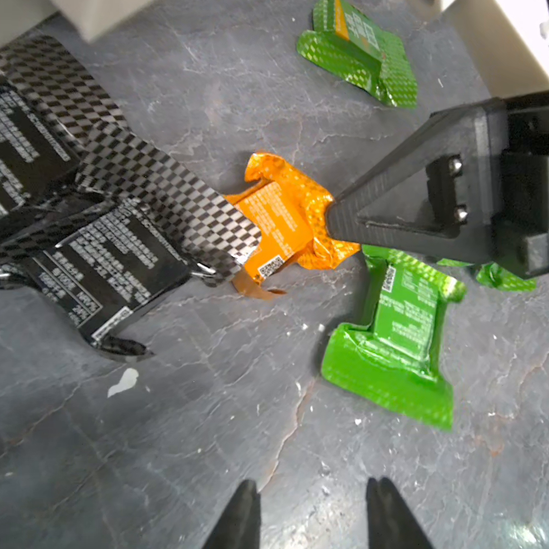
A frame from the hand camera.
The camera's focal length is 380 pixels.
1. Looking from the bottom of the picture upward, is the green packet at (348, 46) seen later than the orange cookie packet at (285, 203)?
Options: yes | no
yes
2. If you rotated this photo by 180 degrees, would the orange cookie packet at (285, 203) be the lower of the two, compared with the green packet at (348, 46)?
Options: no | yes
no
